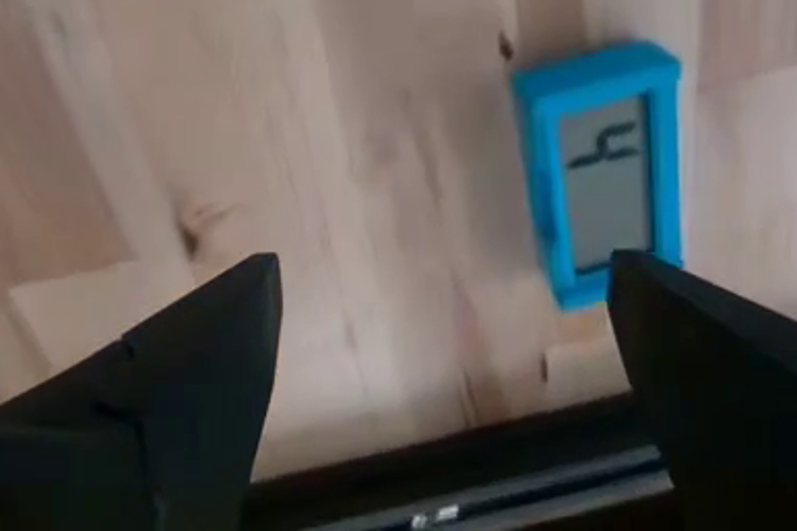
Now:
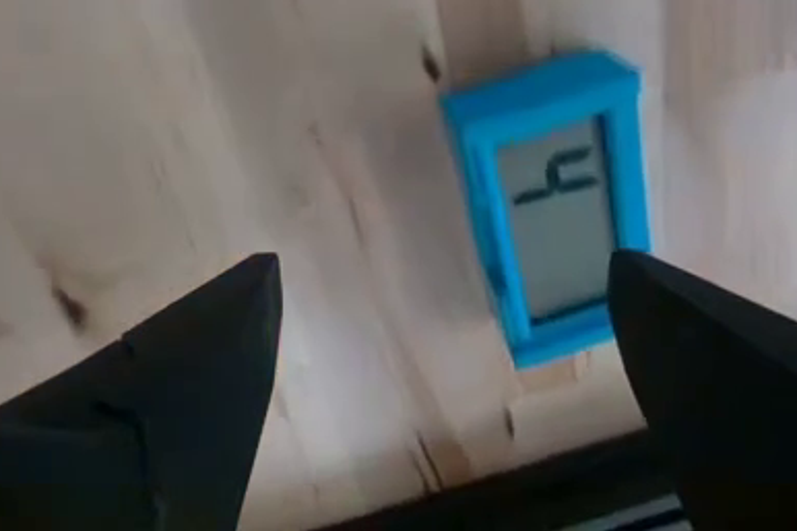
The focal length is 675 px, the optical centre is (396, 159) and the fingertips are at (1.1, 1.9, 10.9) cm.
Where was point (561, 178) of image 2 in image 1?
[609, 148]
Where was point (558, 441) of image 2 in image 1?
[588, 389]
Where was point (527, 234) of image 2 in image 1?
[577, 195]
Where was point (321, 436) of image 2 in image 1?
[381, 373]
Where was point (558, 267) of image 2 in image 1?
[601, 226]
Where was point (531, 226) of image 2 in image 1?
[581, 188]
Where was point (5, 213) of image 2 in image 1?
[146, 155]
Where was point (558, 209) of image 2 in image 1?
[604, 175]
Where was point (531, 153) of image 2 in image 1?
[585, 125]
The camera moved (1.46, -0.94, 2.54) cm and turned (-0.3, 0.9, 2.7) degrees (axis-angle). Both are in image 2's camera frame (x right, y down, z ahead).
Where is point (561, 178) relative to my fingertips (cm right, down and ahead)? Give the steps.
In image 1: (609, 148)
Lens distortion: small
Corrected for the turn = (609, 148) rotated by (0.3, -0.9, -2.7) degrees = (597, 135)
Disparity in y = 135 - 178 = -43 px
Pixels from centre = 135 - 159 = -24 px
Depth = (focal length * move down - pixels from centre * move ahead) / disparity = (675 * (-0.94) - (-24) * 2.54) / (-43) = (-634.5 - (-60.96)) / (-43) = -573.54 / (-43) = 13.3 cm
Right of the camera = (x - centre x) * depth / focal length = (561 - 396) * 13.3 / 675 = 3.3 cm
Down from the camera = (y - centre y) * depth / focal length = (178 - 159) * 13.3 / 675 = 0.4 cm
Offset = (right, down, depth) - fingertips = (3.3, 0.4, 13.3) - (1.1, 1.9, 10.9) = (2.2, -1.5, 2.4) cm
Is that point where the fingertips would close? no
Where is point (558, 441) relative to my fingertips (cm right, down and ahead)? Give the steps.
In image 1: (588, 389)
Lens distortion: small
Corrected for the turn = (588, 389) rotated by (0.3, -0.9, -2.7) degrees = (587, 375)
Disparity in y = 375 - 441 = -66 px
Pixels from centre = 375 - 159 = 216 px
Depth = (focal length * move down - pixels from centre * move ahead) / disparity = (675 * (-0.94) - 216 * 2.54) / (-66) = (-634.5 - 548.64) / (-66) = -1183.14 / (-66) = 17.9 cm
Right of the camera = (x - centre x) * depth / focal length = (558 - 396) * 17.9 / 675 = 4.3 cm
Down from the camera = (y - centre y) * depth / focal length = (441 - 159) * 17.9 / 675 = 7.5 cm
Offset = (right, down, depth) - fingertips = (4.3, 7.5, 17.9) - (1.1, 1.9, 10.9) = (3.2, 5.6, 7.0) cm
Is that point where the fingertips would close? no
